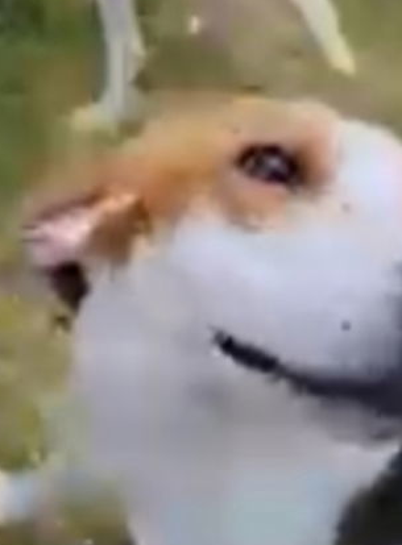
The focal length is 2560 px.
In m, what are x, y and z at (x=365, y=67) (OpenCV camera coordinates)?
(0.08, -0.11, 1.32)

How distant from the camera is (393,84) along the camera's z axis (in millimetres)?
1238

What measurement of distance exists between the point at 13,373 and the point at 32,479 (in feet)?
0.28

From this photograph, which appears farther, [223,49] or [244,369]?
[223,49]

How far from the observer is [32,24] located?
1.60 metres

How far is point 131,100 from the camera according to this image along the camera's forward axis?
4.23 ft

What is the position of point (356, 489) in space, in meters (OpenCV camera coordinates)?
(0.06, 0.08, 0.94)

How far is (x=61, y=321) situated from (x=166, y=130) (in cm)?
10

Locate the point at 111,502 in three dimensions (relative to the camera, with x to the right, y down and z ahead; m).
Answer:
(-0.04, 0.09, 1.06)

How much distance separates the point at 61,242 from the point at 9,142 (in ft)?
1.63

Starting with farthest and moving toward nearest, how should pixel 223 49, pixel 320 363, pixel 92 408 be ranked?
pixel 223 49, pixel 92 408, pixel 320 363

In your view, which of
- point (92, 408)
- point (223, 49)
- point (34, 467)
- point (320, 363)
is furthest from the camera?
point (223, 49)

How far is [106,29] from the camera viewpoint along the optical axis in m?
1.57

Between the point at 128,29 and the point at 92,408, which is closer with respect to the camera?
the point at 92,408

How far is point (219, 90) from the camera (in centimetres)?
128

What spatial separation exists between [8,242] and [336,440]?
0.38 meters

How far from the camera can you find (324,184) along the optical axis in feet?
2.90

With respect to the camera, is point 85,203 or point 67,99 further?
point 67,99

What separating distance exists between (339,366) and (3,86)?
0.71 metres

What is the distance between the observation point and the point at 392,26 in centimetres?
146

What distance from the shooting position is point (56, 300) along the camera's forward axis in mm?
962

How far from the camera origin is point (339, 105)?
43.4 inches
